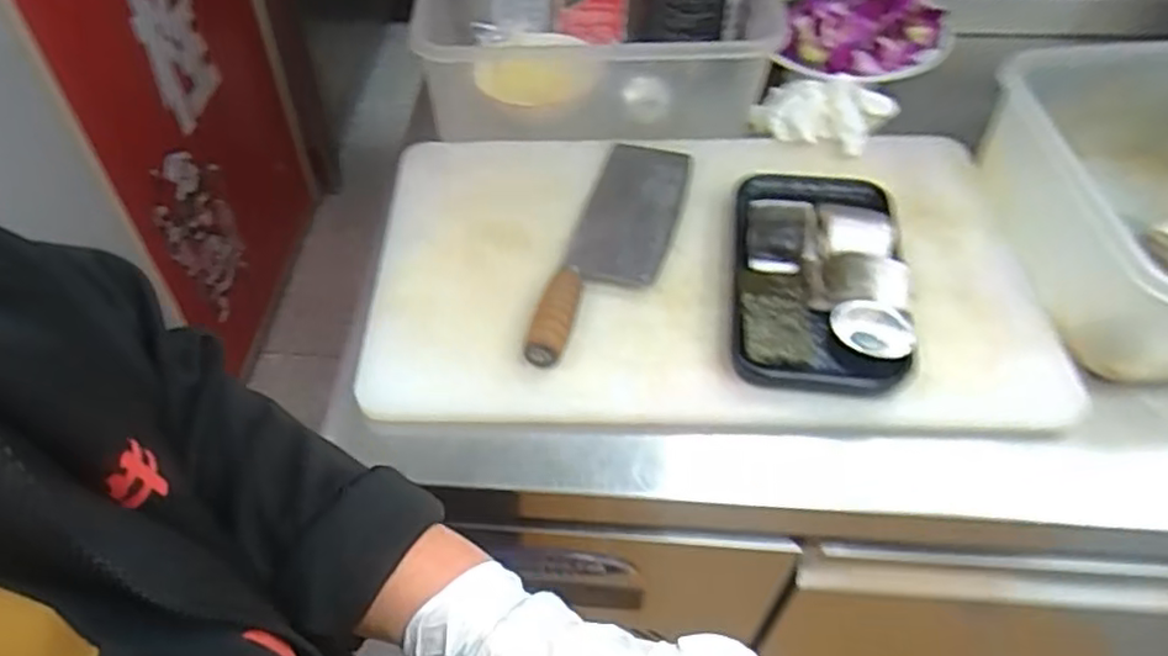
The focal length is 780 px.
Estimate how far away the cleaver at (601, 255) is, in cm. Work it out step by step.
Endpoints: (656, 148), (551, 367)
Physical size ~ 21.1 cm
Size in pixels = sqrt((656 - 551)**2 + (367 - 148)**2) = 243 px
Distance = focal length * physical size / size in pixels = 780 * 21.1 / 243 = 67.7 cm
